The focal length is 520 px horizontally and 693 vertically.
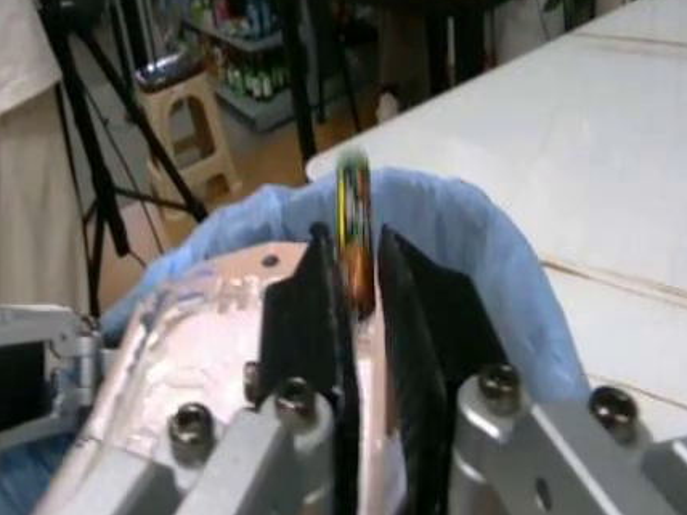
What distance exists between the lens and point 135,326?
223 millimetres

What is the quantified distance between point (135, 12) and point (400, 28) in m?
2.420

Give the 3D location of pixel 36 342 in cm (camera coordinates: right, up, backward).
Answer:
(-12.8, -2.7, -20.5)

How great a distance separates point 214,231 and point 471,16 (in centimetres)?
107.9

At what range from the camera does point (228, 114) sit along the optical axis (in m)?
3.001

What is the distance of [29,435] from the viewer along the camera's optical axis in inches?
7.89

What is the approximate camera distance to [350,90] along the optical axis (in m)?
2.464

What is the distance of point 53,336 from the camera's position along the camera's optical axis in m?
0.212

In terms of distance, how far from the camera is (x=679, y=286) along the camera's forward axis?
0.341m

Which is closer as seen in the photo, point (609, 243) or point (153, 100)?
point (609, 243)

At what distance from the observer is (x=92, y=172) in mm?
996

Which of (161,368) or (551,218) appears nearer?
(161,368)

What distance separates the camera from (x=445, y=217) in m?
0.204

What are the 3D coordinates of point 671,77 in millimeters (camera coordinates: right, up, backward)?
(333, 137, -550)

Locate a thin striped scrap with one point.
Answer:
(353, 218)

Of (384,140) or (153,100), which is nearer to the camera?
(384,140)

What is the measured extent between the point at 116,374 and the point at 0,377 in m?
0.043

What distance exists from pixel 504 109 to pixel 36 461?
1.681 feet
